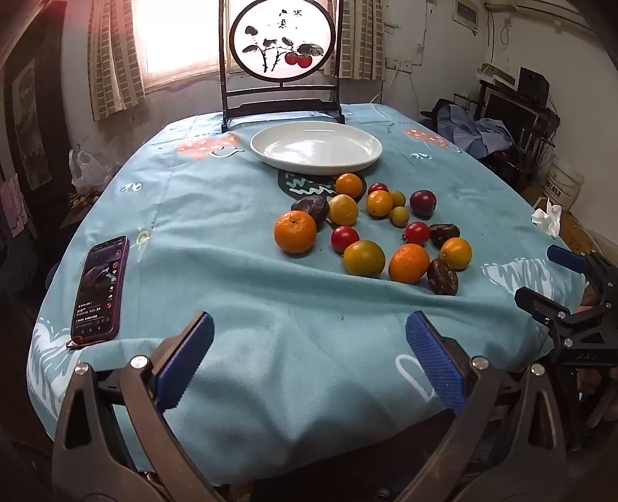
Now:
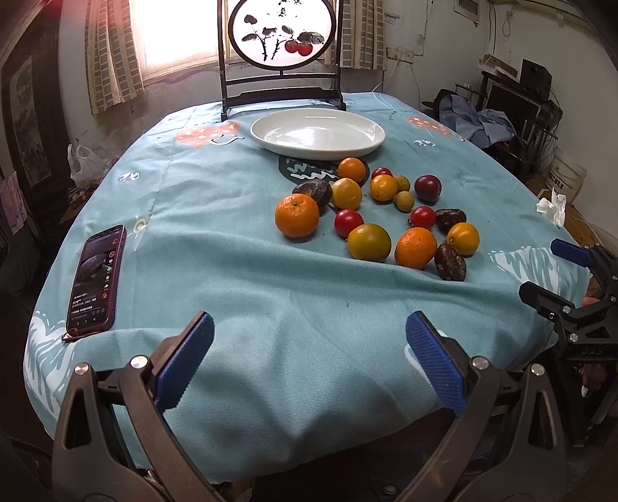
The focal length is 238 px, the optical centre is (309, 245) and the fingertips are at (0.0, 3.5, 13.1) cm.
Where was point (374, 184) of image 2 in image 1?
[370, 200]
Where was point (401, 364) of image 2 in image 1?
[392, 374]
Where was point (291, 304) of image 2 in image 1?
[288, 317]
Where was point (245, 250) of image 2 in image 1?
[246, 264]
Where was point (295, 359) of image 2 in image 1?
[292, 369]
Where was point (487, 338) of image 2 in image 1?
[477, 350]
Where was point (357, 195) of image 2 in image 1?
[354, 212]
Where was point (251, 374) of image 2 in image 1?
[251, 382]
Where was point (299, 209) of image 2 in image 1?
[297, 226]
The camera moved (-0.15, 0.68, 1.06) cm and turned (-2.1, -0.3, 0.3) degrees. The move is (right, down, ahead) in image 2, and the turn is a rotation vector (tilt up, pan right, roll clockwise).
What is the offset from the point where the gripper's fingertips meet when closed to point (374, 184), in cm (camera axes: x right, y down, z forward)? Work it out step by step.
In image 1: (370, 200)
Lens distortion: small
With the camera's turn undone = (370, 200) rotated by (2.1, 0.3, -0.3) degrees = (372, 191)
Parallax in y = 191 - 184 = 7 px, too small to triangulate
Estimated depth ≈ 28.9 cm
Right of the camera ≈ 8.3 cm
Down from the camera ≈ -7.7 cm
Offset = (right, down, depth) - fingertips = (8.3, -7.7, 28.9) - (0.0, 3.5, 13.1) = (8.3, -11.2, 15.8) cm
Would the fingertips close on that exact spot? no
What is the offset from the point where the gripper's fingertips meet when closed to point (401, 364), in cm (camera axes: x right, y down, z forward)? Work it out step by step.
In image 1: (392, 374)
Lens distortion: too large to triangulate
Estimated depth ≈ 14.0 cm
Right of the camera ≈ 6.3 cm
Down from the camera ≈ 8.2 cm
Offset = (right, down, depth) - fingertips = (6.3, 8.2, 14.0) - (0.0, 3.5, 13.1) = (6.3, 4.7, 0.9) cm
Would the fingertips close on that exact spot? no
